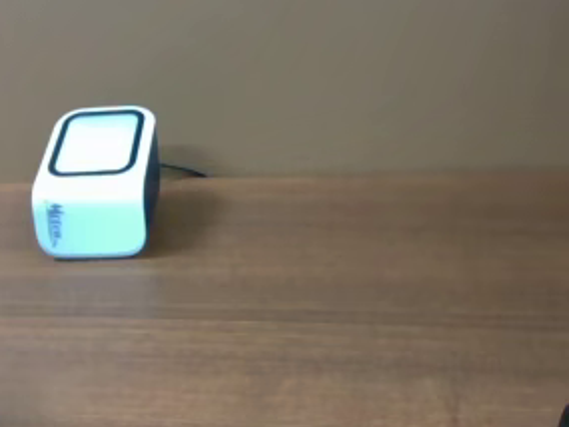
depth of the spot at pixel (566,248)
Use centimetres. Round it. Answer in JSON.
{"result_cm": 49}
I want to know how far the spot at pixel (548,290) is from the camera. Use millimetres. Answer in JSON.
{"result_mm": 445}
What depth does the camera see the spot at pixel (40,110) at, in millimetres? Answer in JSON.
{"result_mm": 619}
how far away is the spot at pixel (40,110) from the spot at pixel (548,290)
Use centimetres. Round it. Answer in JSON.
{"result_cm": 47}
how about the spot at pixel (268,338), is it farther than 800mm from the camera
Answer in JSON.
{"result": false}
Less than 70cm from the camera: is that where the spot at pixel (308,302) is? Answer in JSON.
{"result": true}
